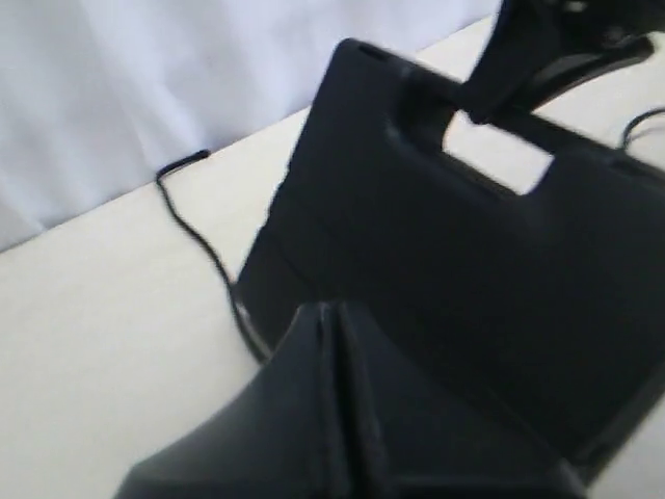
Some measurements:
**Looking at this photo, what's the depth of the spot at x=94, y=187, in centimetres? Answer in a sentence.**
The camera is separated from the spot at x=94, y=187 by 59.7 centimetres.

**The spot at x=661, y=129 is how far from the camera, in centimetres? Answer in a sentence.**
In camera coordinates, the spot at x=661, y=129 has a depth of 52.4 centimetres.

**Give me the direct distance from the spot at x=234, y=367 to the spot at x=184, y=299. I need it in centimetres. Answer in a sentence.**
The vector from the spot at x=234, y=367 to the spot at x=184, y=299 has a length of 9.8 centimetres.

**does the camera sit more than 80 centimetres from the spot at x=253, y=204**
nope

